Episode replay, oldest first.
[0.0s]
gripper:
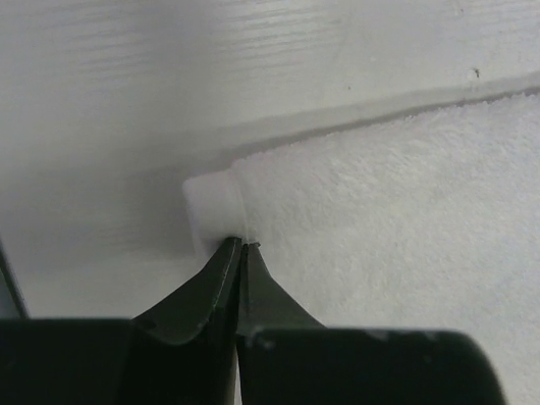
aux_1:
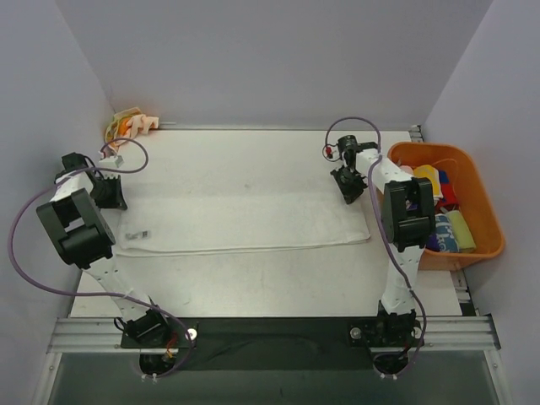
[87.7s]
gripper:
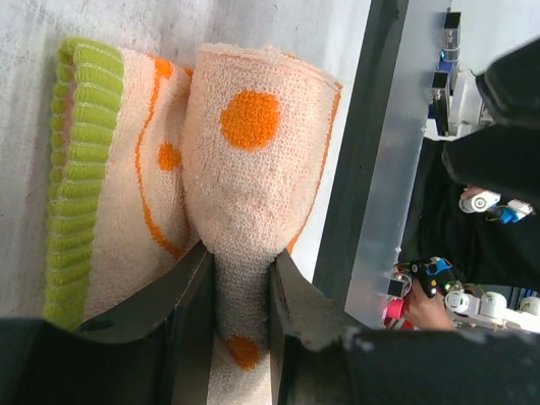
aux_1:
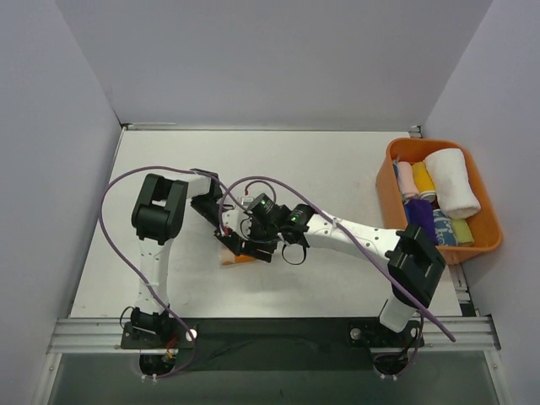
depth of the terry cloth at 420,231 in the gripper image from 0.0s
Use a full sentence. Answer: From the lens, the terry cloth at 420,231 in the gripper image from 0.0s is about 18.1cm away.
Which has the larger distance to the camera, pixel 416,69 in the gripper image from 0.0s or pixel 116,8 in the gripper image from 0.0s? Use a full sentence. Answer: Checking pixel 416,69 in the gripper image from 0.0s against pixel 116,8 in the gripper image from 0.0s, the farther from the camera turns out to be pixel 416,69 in the gripper image from 0.0s.
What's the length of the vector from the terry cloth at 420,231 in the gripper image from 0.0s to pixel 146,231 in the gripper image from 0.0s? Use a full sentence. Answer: The estimated distance from pixel 146,231 in the gripper image from 0.0s to the terry cloth at 420,231 in the gripper image from 0.0s is 11.9cm.
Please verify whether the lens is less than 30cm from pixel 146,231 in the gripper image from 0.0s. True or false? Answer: true
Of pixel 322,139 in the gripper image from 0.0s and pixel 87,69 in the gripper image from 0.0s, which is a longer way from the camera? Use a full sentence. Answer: Seen from the camera, of pixel 322,139 in the gripper image from 0.0s and pixel 87,69 in the gripper image from 0.0s the further one is pixel 322,139 in the gripper image from 0.0s.
